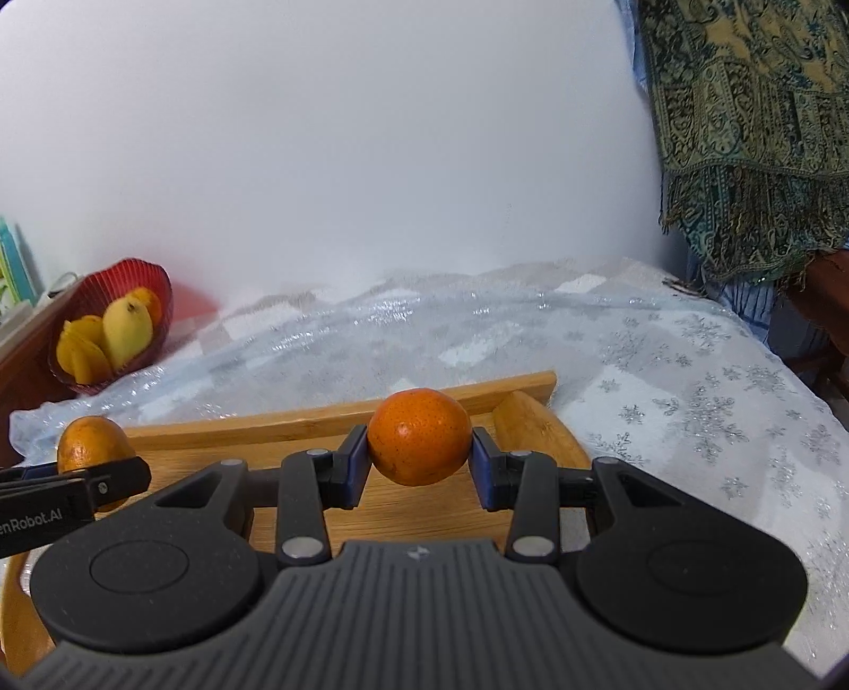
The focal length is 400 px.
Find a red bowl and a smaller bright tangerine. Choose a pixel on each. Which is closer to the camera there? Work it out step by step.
Red bowl: at (98, 288), depth ≈ 46.6 cm
Smaller bright tangerine: at (419, 430), depth ≈ 12.2 cm
Comparison: 12.2 < 46.6
Closer to the camera: smaller bright tangerine
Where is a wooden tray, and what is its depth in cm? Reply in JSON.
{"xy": [511, 408], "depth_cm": 23.0}
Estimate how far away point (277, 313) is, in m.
0.495
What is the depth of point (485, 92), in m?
0.434
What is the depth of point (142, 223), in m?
0.499
